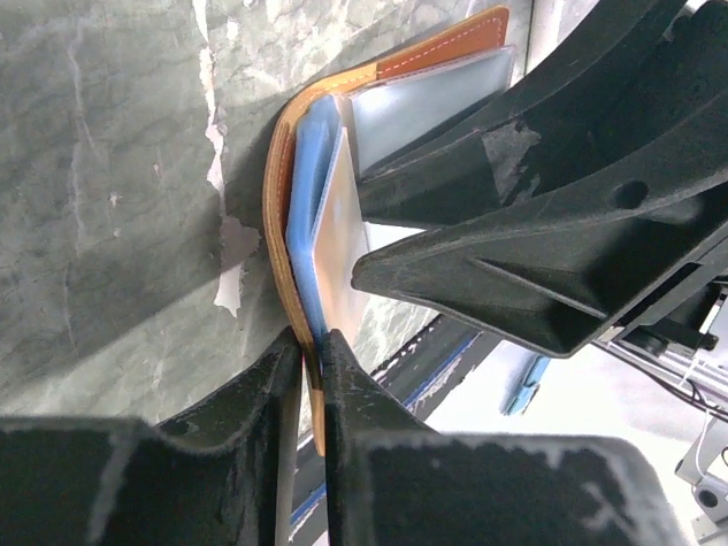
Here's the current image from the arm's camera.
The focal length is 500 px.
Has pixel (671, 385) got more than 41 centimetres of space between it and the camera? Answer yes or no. Yes.
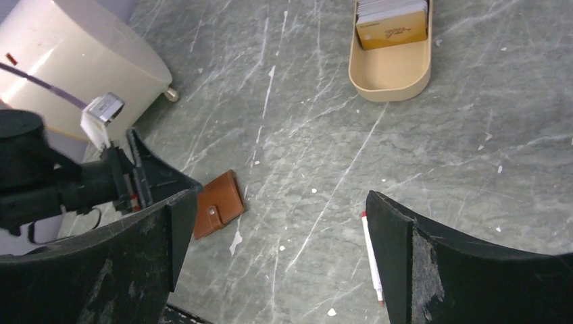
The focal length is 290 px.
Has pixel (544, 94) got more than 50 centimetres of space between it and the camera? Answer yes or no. No.
